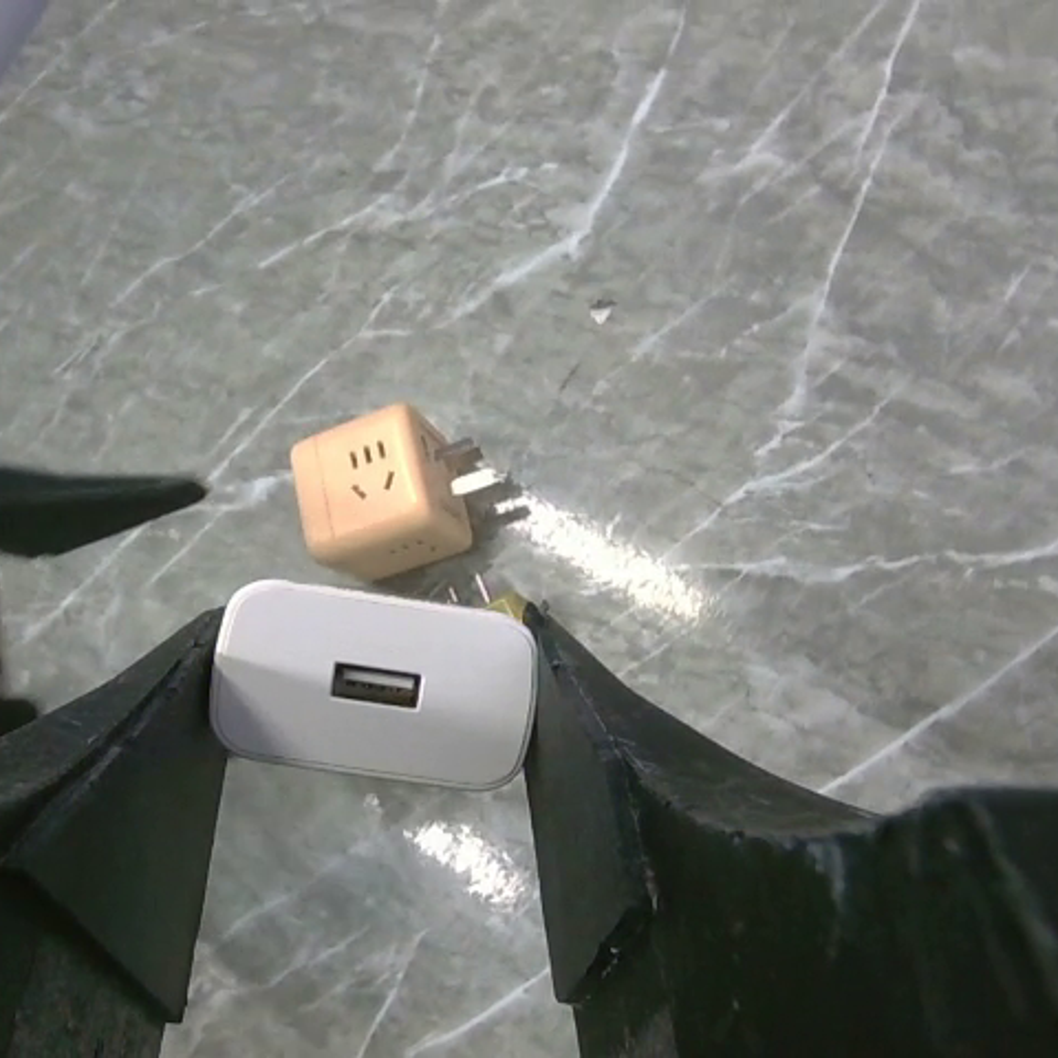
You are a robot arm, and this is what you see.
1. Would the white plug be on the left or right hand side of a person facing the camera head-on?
Right.
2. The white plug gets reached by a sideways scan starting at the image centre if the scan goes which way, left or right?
Left.
